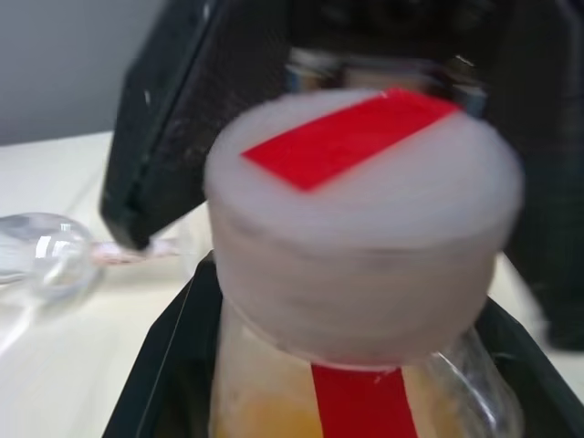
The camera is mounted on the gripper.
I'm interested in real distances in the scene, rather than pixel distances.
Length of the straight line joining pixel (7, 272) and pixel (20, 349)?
Approx. 2.1 in.
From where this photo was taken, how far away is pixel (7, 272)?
Approx. 8.9 in.
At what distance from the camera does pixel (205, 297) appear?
Approx. 2.7 in.
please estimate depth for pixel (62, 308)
Approx. 10.1 in.
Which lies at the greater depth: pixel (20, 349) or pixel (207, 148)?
Pixel (20, 349).
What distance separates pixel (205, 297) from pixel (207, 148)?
Approx. 1.1 in.
